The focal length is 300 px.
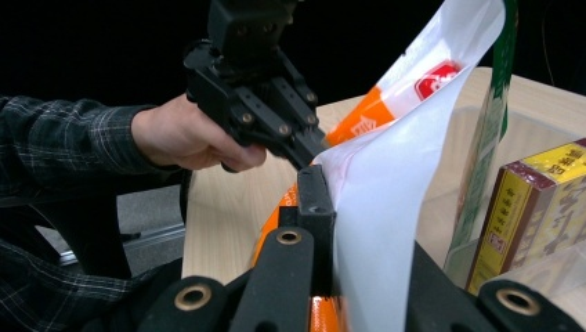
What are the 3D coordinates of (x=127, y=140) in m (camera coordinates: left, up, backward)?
(0.151, 0.023, -0.274)

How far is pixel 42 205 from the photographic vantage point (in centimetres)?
39.6

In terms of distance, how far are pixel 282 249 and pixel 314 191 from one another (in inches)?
1.08

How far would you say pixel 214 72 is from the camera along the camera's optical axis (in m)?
0.197

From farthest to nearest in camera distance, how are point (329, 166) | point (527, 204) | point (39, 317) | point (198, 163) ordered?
point (39, 317), point (198, 163), point (527, 204), point (329, 166)

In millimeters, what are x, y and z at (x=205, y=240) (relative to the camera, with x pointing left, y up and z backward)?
(96, -81, -329)

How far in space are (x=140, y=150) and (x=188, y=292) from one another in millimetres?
254

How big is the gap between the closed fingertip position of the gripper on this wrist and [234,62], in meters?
0.130

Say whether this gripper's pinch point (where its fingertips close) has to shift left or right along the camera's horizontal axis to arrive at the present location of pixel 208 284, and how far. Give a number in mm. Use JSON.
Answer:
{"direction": "left", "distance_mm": 26}

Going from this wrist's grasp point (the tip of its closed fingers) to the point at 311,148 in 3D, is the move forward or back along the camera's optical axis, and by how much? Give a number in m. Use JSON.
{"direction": "forward", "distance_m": 0.068}

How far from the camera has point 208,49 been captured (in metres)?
0.208

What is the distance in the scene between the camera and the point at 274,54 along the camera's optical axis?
22.1 cm

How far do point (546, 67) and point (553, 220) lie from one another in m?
1.418

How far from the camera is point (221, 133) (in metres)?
0.211

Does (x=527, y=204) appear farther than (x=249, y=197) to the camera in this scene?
No

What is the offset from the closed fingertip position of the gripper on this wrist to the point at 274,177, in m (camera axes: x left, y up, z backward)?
(0.033, -0.009, -0.292)

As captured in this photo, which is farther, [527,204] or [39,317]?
[39,317]

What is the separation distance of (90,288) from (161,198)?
1.264 meters

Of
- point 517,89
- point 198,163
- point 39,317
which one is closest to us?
point 198,163

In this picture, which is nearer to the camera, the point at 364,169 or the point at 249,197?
the point at 364,169

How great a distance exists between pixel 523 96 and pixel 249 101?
1.626ft

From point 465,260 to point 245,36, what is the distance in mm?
208

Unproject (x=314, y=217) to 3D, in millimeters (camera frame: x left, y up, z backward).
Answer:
(-6, -13, -78)

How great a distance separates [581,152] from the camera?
0.519ft

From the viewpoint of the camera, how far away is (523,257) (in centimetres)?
17.5

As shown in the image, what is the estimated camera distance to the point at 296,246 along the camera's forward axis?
2.68 inches

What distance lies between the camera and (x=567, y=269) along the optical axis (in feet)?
0.647
